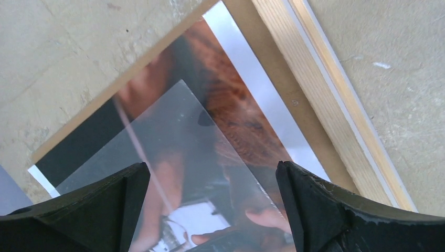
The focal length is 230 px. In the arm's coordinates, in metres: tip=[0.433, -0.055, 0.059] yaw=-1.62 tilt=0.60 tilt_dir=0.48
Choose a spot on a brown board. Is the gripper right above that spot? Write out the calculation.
Brown board: at (294, 105)
Going straight down, the gripper lands at: (229, 147)
Gap right in the image ≈ 0.046 m
Gap up in the image ≈ 0.036 m
Image right, in the arm's axes = (cos(yaw), sin(yaw)) = (cos(-1.62), sin(-1.62)) = (-0.049, -0.999)
Image up, in the arm's axes = (-sin(yaw), cos(yaw)) = (0.999, -0.049)
Move = gap right × image right + gap up × image up = 0.046 × (-0.049, -0.999) + 0.036 × (0.999, -0.049) = (0.034, -0.048) m
Goal = tip + move = (0.433, -0.055) + (0.034, -0.048) = (0.467, -0.103) m
Distance to move = √(0.034² + (-0.048)²) = 0.059 m
Lined up (within 0.02 m)? 0.059 ≥ 0.02, so no
